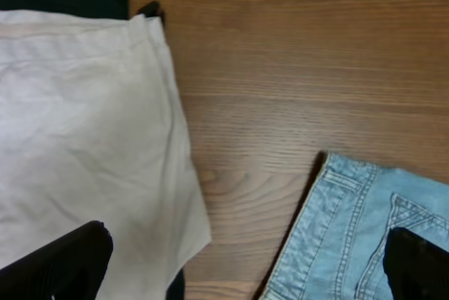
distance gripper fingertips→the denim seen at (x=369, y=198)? Close to 32.3 centimeters.
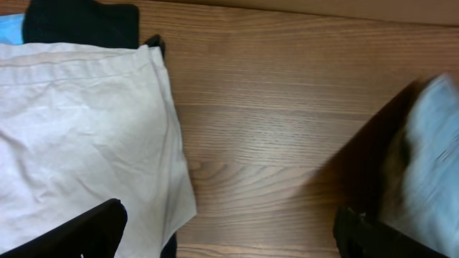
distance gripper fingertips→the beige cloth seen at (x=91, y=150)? Close to 29.6 centimeters.
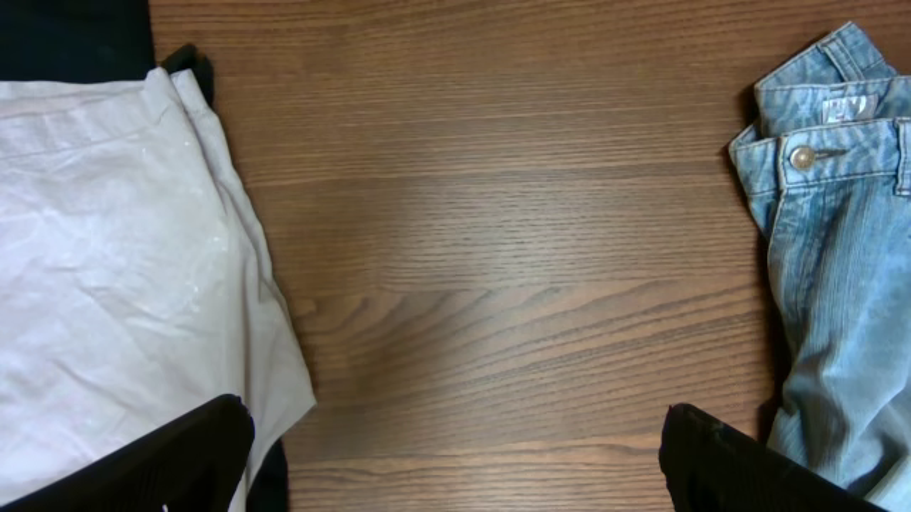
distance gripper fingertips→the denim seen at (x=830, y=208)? Close to 37.2 centimeters.
